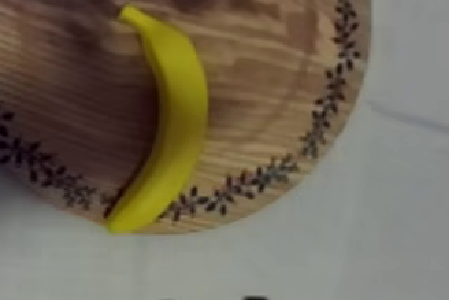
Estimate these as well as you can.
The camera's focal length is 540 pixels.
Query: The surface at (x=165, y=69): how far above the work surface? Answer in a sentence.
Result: Measured up from the work surface, the surface at (x=165, y=69) is at 28 millimeters.
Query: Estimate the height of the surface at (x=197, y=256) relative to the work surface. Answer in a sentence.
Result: The surface at (x=197, y=256) is 0 millimeters above the work surface.
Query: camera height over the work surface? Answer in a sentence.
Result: The camera is 352 millimeters above the work surface.
